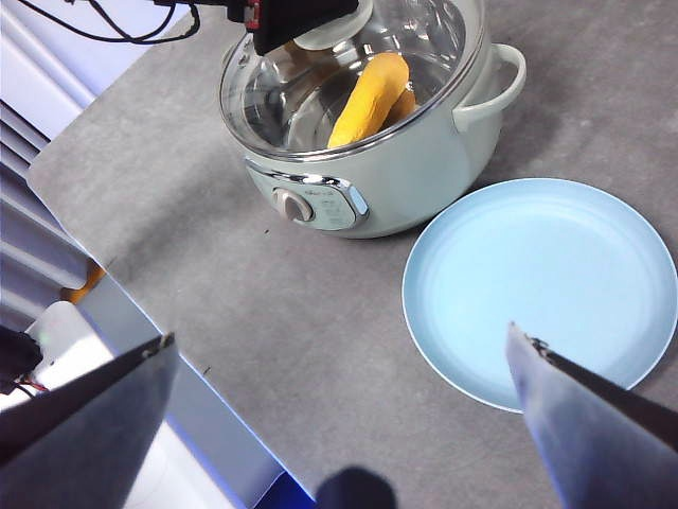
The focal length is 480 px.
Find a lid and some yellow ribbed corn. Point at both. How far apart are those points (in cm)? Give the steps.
Lid: pixel (286, 95), depth ~ 49.6 cm
Yellow ribbed corn: pixel (382, 82), depth ~ 45.1 cm
Gap across the image ~ 9.7 cm
Depth gap = 49.6 - 45.1 = 4.5 cm
Total distance = sqrt(gap across the image**2 + depth gap**2) = sqrt(9.7**2 + 4.5**2) = 10.7 cm
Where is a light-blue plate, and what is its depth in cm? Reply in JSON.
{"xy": [547, 255], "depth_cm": 39.9}
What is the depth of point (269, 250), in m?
0.51
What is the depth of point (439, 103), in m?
0.35
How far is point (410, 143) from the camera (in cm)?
36.1
